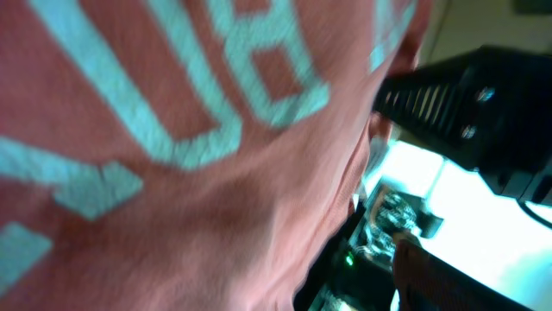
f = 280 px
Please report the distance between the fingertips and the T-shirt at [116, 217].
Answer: 2.0 in.
